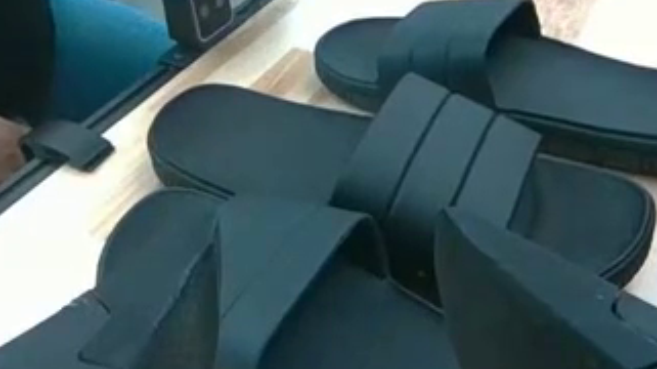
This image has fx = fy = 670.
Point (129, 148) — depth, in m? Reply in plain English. The camera is separated from point (129, 148) by 0.394 m.
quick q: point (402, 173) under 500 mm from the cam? Yes.
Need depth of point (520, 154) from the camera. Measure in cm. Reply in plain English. The camera is separated from point (520, 154) by 30.9 cm.
